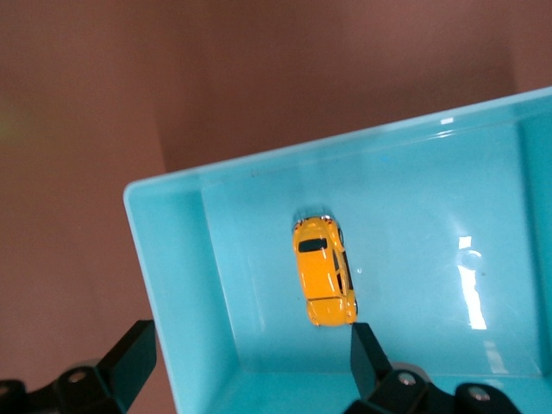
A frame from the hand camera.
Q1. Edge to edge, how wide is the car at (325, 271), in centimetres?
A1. 4.5 cm.

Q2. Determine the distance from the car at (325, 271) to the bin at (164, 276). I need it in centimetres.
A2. 14.2 cm.

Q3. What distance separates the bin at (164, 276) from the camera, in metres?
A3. 0.291 m.

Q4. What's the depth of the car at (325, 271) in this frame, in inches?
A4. 11.7 in.

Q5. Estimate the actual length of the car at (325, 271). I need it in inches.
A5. 4.1 in.

